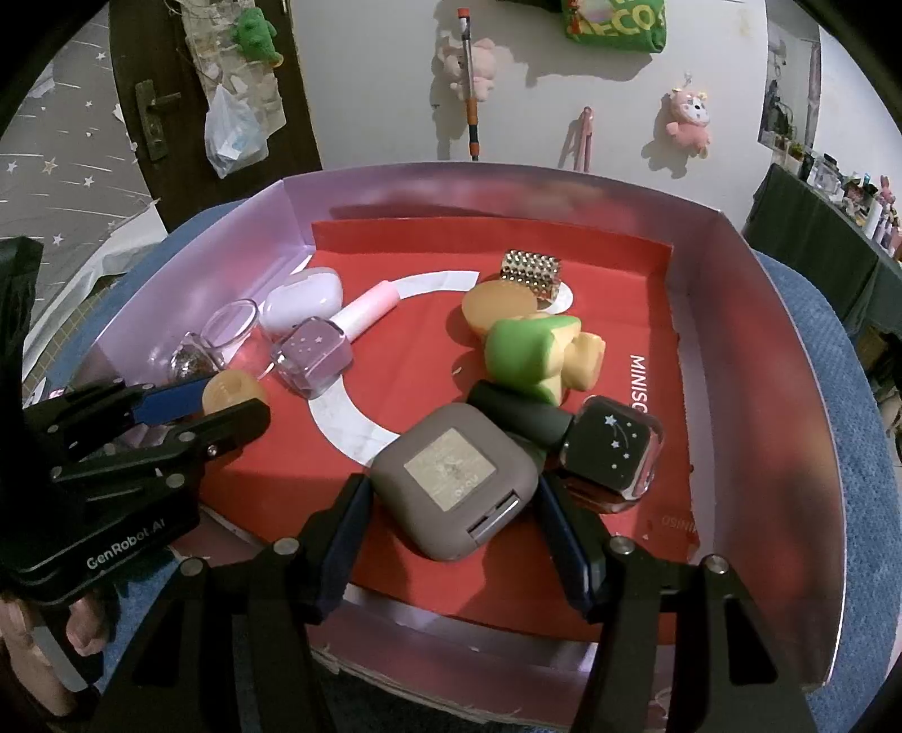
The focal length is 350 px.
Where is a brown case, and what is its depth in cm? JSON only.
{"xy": [454, 485], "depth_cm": 10.8}
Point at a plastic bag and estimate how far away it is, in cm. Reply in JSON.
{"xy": [231, 132], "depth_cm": 60.7}
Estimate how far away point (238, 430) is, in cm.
13.2
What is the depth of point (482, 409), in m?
0.133
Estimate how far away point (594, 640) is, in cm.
8.6
